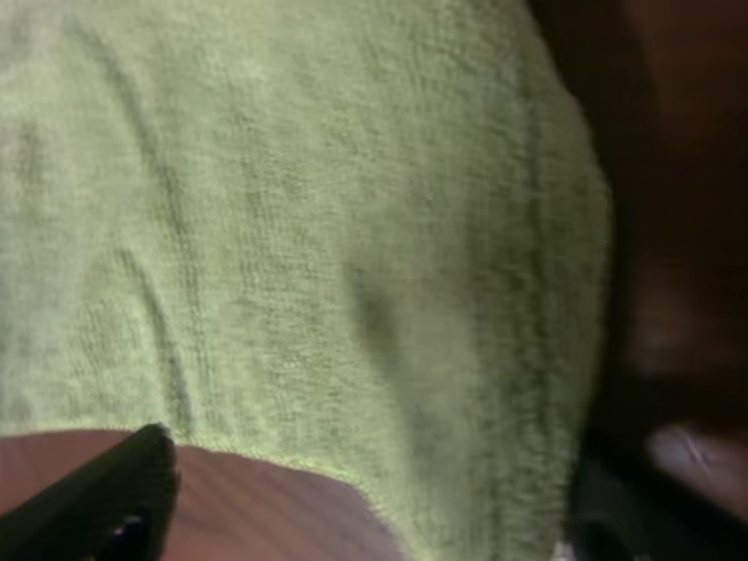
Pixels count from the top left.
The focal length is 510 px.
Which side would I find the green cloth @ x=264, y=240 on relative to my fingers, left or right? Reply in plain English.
Left, no doubt.
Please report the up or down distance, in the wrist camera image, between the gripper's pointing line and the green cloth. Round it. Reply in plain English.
0.03 meters up relative to the gripper axis.
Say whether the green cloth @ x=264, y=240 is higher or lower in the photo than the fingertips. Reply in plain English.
The green cloth @ x=264, y=240 is higher in the photo.
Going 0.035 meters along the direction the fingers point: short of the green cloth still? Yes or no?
Yes
